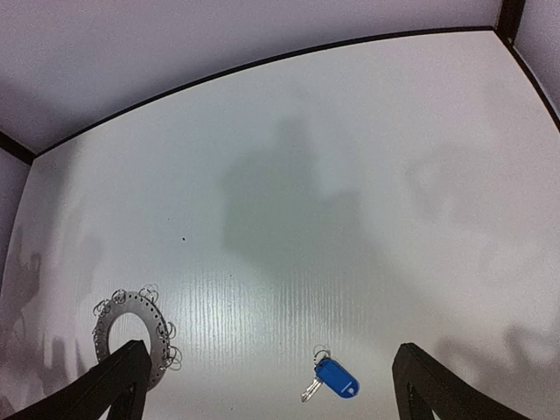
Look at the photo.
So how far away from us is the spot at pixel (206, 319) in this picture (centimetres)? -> 32.3 cm
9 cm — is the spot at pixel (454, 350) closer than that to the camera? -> no
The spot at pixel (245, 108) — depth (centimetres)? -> 43.1 cm
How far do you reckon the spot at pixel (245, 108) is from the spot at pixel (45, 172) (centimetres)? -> 55.8 cm
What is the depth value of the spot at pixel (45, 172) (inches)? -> 23.5 in
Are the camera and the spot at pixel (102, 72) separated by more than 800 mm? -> no
